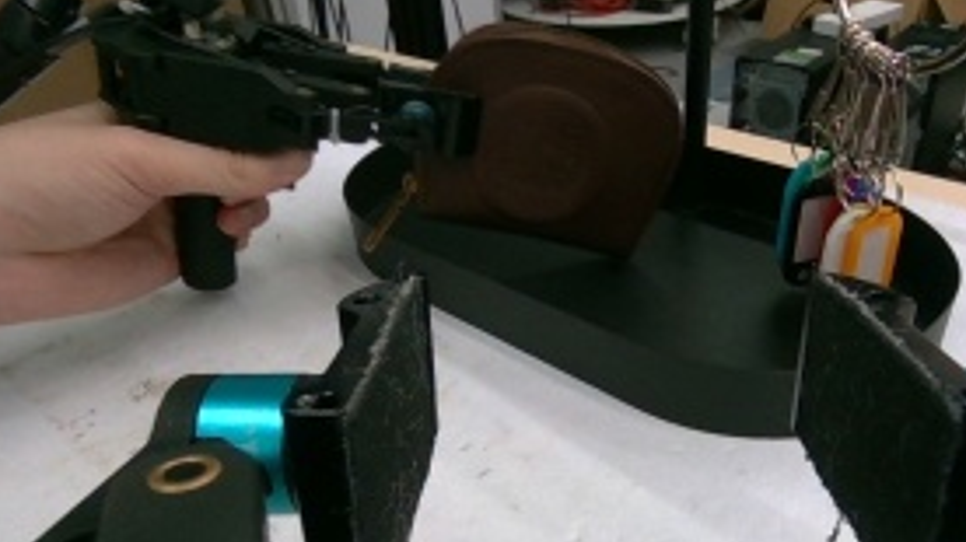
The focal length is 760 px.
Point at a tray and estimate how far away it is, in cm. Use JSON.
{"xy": [691, 337], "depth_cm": 31.0}
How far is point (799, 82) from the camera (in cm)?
147.4
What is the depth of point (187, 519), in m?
0.065
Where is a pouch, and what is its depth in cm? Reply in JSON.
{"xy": [551, 127], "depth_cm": 30.8}
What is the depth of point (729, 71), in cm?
240.5
